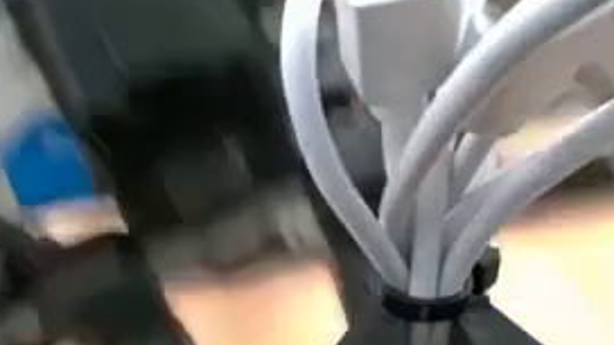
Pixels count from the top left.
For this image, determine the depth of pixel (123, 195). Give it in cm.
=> 20.3 cm.
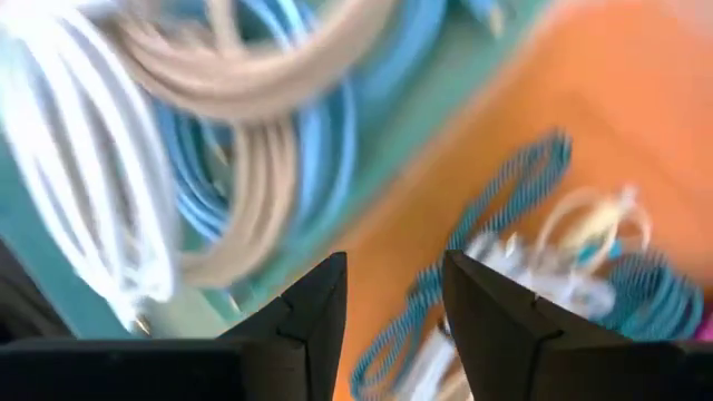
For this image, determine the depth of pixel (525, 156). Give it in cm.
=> 15.7 cm.
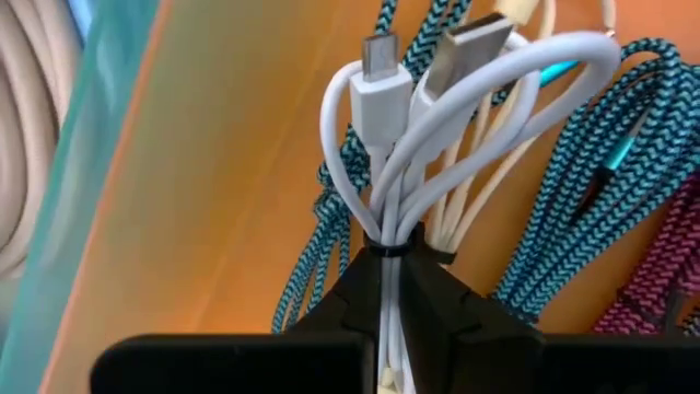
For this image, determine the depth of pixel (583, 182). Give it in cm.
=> 10.5 cm.
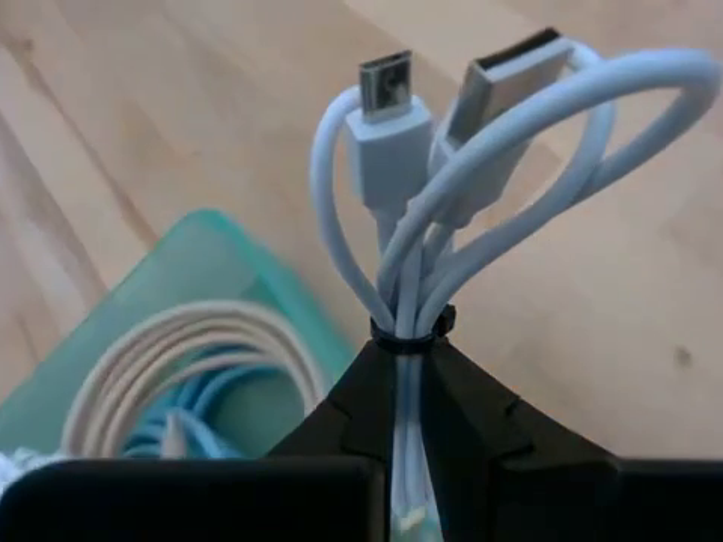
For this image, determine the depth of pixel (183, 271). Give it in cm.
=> 23.0 cm.
